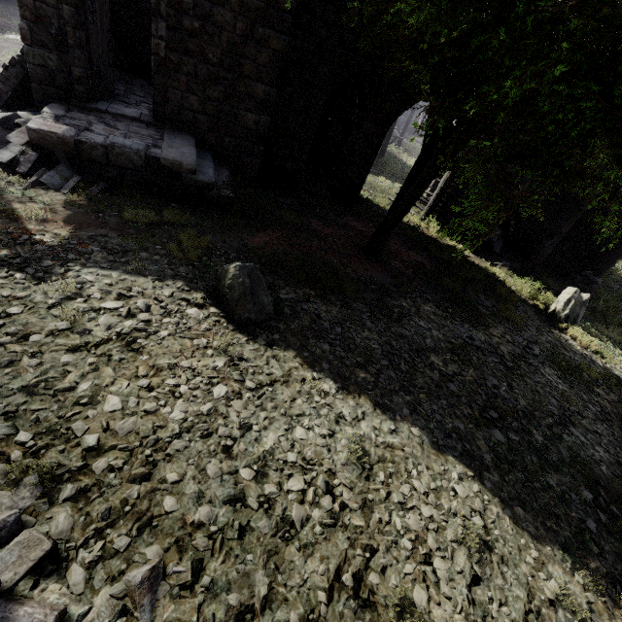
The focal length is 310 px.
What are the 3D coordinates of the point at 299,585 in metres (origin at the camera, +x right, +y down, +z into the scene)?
(-0.10, 2.54, 2.88)

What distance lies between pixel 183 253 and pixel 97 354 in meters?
3.02

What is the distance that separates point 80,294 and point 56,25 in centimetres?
741

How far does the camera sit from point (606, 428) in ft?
23.5

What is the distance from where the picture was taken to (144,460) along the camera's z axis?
3234 mm

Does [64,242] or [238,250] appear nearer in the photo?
[64,242]

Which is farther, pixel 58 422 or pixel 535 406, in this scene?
pixel 535 406

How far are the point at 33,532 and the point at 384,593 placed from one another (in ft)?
10.3

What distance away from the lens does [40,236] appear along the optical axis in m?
5.44

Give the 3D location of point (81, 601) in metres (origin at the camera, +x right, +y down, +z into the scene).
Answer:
(-1.71, 2.16, 2.32)

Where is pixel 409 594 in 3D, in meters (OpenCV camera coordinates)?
(1.00, 2.87, 3.15)

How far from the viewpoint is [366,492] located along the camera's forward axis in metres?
3.82

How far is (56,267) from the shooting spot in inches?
196

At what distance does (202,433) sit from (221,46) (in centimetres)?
980

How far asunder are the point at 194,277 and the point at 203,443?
11.1 feet

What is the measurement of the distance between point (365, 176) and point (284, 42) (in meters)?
5.88

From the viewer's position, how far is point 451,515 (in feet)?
13.1

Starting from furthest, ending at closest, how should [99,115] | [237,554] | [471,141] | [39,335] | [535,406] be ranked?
[99,115], [535,406], [471,141], [39,335], [237,554]

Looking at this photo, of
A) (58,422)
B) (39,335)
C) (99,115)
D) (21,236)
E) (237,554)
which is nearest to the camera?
(237,554)

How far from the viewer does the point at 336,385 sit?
5.04 metres

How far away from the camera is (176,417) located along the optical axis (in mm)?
3688

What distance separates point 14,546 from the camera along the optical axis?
2.34m
